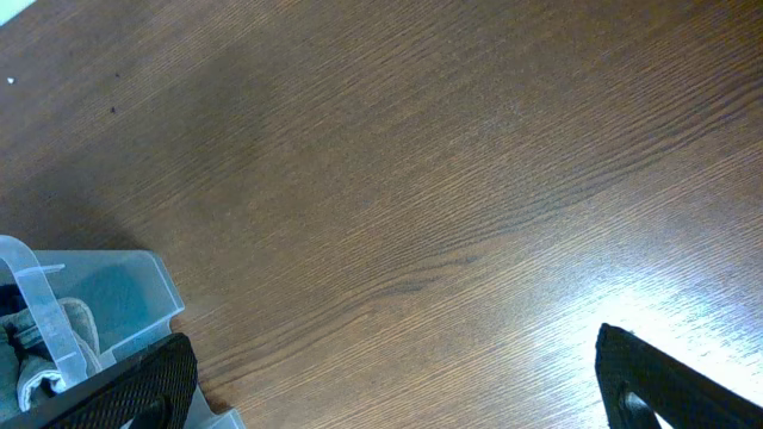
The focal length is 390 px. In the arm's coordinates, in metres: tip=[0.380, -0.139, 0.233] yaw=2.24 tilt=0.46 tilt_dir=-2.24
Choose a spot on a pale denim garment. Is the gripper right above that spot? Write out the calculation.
Pale denim garment: at (30, 379)
Where the gripper would land: (410, 258)
Gap right in the picture ~ -0.232 m
Gap up in the picture ~ -0.069 m
Picture right, in the arm's axes = (cos(yaw), sin(yaw)) = (cos(2.24), sin(2.24)) = (-0.620, 0.784)
Picture up, in the arm's axes = (-sin(yaw), cos(yaw)) = (-0.784, -0.620)
Move = gap right * picture right + gap up * picture up = -0.232 * (-0.620, 0.784) + (-0.069) * (-0.784, -0.620) = (0.198, -0.139) m
Goal = tip + move = (0.380, -0.139) + (0.198, -0.139) = (0.578, -0.278) m
Distance to move = sqrt(0.198**2 + (-0.139)**2) = 0.242 m
Lined up (within 0.02 m)? 0.242 >= 0.02, so no
